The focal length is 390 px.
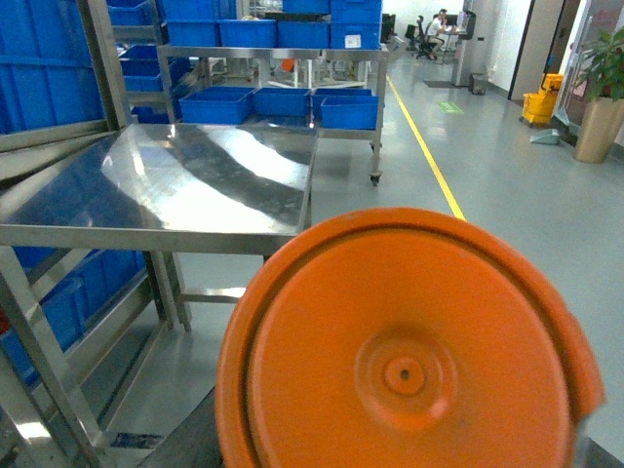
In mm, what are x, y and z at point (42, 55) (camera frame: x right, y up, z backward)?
(-634, 430, -890)

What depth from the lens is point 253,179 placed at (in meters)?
0.791

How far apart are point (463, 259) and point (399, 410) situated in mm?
32

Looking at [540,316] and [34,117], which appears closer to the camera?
[540,316]

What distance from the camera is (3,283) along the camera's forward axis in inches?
26.36

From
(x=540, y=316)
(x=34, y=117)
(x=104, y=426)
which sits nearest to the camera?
(x=540, y=316)

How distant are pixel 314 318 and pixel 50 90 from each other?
1121mm

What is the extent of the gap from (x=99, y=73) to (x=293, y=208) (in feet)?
2.426

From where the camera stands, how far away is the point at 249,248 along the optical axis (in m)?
0.608

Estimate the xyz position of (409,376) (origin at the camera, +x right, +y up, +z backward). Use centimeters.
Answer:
(1.8, -2.7, -7.9)

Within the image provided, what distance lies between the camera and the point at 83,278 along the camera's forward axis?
1086mm

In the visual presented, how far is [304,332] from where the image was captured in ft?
0.258

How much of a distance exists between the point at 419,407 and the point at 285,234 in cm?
52.6

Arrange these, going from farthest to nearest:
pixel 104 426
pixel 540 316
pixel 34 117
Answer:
pixel 104 426 > pixel 34 117 > pixel 540 316

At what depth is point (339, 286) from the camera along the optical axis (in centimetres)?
8.0

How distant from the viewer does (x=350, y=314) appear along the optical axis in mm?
81

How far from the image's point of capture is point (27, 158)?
777mm

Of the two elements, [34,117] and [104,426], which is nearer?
[34,117]

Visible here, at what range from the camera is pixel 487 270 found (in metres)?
0.074

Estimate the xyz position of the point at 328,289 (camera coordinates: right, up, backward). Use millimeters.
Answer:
(2, -9, -80)

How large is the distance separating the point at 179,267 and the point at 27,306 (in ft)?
2.220

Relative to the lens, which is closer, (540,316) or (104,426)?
(540,316)

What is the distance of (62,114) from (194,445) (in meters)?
1.144
